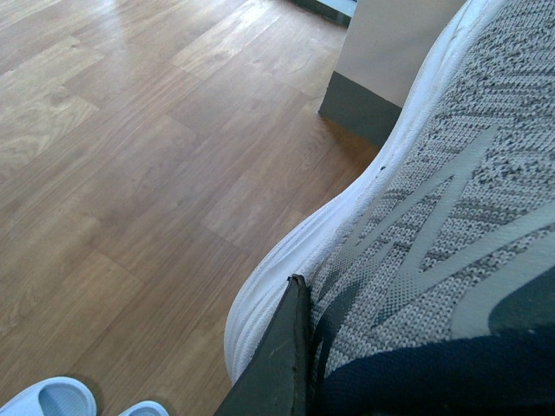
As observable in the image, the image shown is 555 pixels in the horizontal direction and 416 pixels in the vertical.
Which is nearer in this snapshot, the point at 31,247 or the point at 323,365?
the point at 323,365

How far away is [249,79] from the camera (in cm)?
83.2

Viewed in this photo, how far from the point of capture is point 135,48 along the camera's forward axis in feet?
2.779

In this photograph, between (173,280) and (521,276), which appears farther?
(173,280)

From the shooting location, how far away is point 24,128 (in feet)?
2.235

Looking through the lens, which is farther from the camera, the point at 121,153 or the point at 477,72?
the point at 121,153

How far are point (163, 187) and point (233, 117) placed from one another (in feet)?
0.765

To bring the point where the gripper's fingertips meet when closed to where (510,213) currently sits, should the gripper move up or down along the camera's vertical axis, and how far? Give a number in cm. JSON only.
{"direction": "up", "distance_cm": 2.1}

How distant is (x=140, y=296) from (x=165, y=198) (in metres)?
0.186

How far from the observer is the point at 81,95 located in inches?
29.42

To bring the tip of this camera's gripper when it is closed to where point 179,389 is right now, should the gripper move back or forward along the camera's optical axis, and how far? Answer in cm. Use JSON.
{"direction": "forward", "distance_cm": 37.2}

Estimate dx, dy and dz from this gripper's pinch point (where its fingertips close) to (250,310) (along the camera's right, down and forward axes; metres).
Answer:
(-0.017, 0.010, 0.008)

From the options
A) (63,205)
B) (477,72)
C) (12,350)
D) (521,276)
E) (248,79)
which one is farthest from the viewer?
(248,79)

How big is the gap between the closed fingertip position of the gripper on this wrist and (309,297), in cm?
1.9

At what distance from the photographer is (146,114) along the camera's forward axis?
2.417 feet

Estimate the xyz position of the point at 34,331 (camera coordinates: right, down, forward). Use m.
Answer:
(-0.349, 0.171, 0.492)

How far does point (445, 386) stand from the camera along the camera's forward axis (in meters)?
0.055

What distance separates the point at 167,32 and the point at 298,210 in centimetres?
60.9

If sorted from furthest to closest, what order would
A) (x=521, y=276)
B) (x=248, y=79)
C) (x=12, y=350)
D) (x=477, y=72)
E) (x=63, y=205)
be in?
(x=248, y=79) → (x=63, y=205) → (x=12, y=350) → (x=477, y=72) → (x=521, y=276)

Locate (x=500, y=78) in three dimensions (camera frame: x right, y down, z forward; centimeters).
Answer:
(6.4, -3.8, 9.8)

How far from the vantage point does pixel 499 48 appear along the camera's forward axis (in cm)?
10.9

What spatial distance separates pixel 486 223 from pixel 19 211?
2.320 feet

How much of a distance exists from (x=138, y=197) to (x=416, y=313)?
2.067 ft

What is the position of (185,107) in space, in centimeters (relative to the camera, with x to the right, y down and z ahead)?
(-20.3, -23.2, 76.2)

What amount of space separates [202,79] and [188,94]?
0.196ft

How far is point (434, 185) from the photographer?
82 millimetres

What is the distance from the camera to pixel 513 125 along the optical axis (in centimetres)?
8.0
